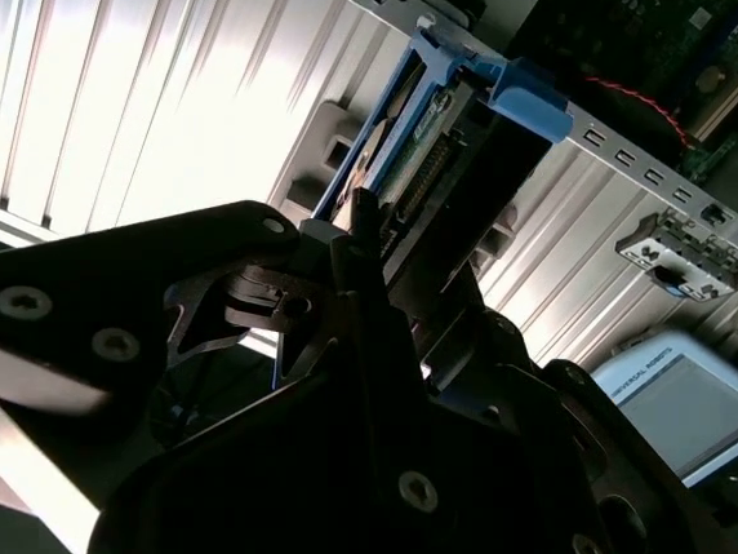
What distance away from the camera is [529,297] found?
530mm

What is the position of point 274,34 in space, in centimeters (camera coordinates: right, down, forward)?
(-7.6, -19.4, 40.5)

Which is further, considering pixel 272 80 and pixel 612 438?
pixel 272 80

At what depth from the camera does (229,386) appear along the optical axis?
1439 millimetres

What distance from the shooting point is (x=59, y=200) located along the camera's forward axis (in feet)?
1.573

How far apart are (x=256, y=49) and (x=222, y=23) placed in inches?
1.23

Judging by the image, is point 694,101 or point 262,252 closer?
point 262,252

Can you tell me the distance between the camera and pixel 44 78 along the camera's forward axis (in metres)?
0.422

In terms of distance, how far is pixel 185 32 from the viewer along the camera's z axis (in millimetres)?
404

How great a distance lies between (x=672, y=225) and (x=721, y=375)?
0.928 feet

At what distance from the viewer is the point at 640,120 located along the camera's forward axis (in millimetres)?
279

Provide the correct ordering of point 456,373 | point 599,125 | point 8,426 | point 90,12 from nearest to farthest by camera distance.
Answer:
1. point 8,426
2. point 456,373
3. point 599,125
4. point 90,12

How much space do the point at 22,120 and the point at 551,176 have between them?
472 mm

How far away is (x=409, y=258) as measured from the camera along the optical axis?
0.437ft

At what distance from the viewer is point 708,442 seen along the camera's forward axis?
59.9cm

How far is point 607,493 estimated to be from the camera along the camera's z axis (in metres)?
0.102

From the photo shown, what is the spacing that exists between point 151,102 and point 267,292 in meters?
0.395

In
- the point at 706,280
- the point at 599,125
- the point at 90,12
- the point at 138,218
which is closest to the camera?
the point at 599,125

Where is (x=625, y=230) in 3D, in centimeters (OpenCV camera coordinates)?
(24.8, -4.5, 49.2)

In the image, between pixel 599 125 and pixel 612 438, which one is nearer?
pixel 612 438

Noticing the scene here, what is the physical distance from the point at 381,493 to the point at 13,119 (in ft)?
1.692

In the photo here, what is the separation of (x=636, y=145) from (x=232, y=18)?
1.017ft

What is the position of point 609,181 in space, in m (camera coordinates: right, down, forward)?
(0.221, -0.088, 0.467)
